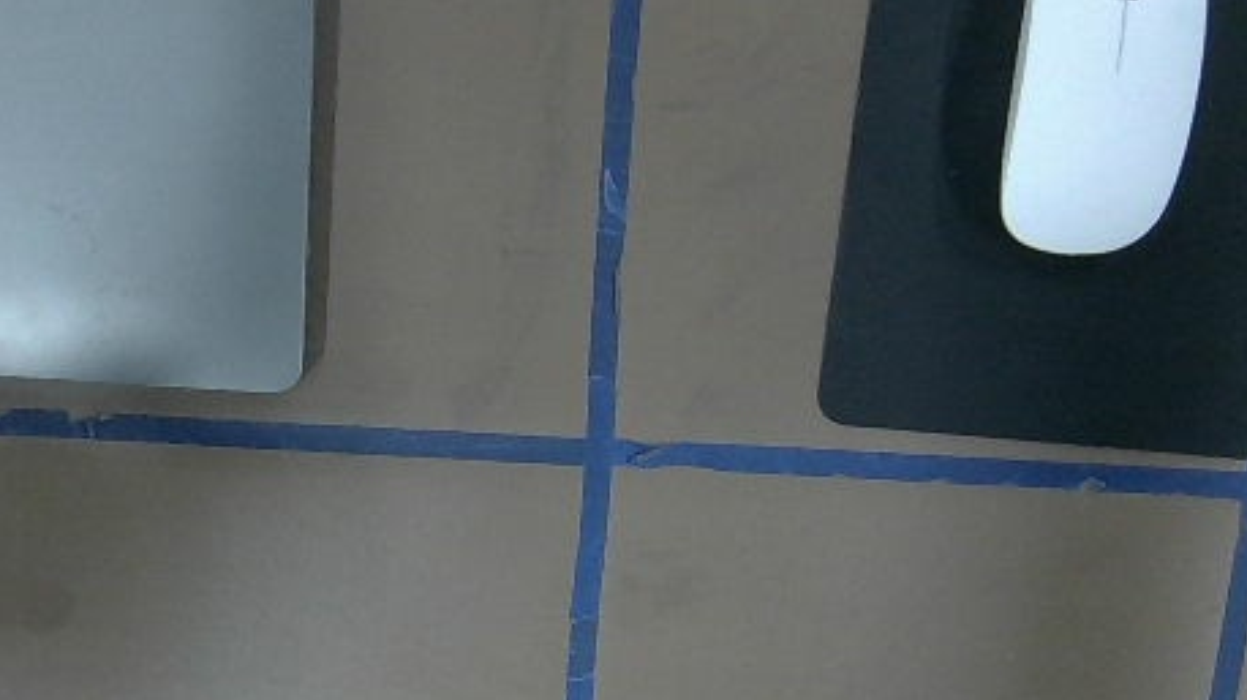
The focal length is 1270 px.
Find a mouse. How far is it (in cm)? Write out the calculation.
Pixel: (1112, 34)
Endpoints: (1017, 65), (1195, 92)
Size in pixels = √((1195 − 1017)² + (92 − 65)²) = 180 px
Physical size ≈ 5.9 cm
Depth = focal length × physical size / size in pixels = 1270 × 5.9 / 180 = 41.6 cm
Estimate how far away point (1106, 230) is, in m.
0.42
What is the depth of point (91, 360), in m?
0.44
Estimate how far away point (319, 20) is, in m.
0.42
